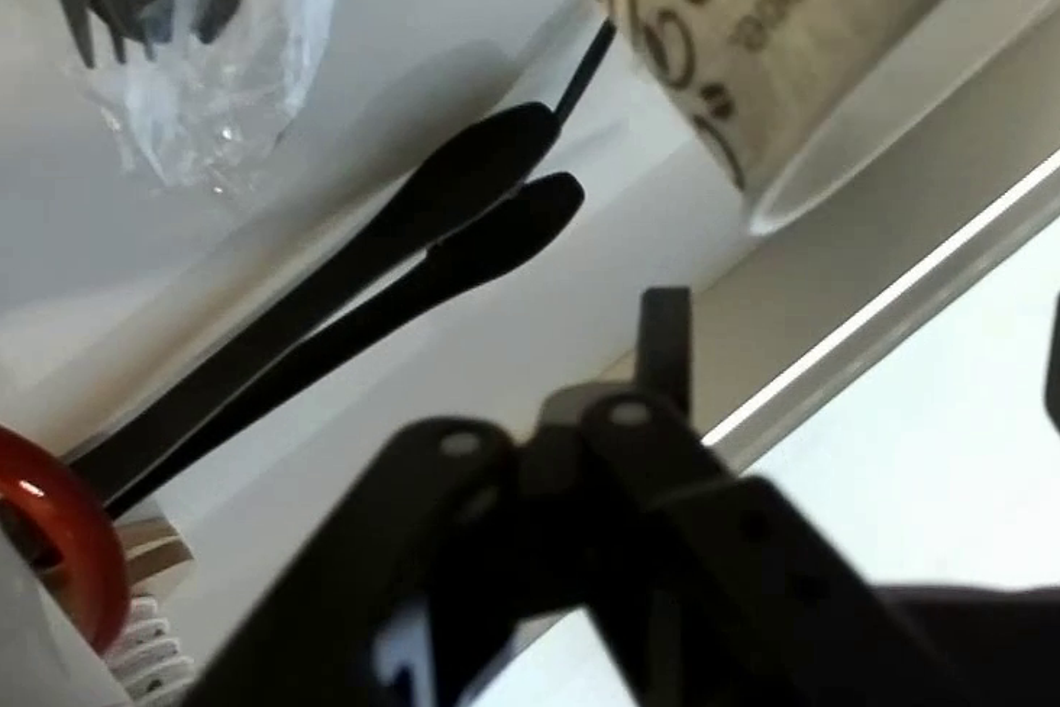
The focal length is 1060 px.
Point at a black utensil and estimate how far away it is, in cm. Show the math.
Position in the image: (517, 229)
Endpoints: (173, 449), (581, 188)
Size in pixels = √((581 − 173)² + (449 − 188)²) = 484 px
Actual size ≈ 17.4 cm
Distance from the camera = focal length × actual size / size in pixels = 1060 × 17.4 / 484 = 38.1 cm
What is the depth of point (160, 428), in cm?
35.3
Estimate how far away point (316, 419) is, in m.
0.523
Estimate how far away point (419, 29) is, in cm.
29.2
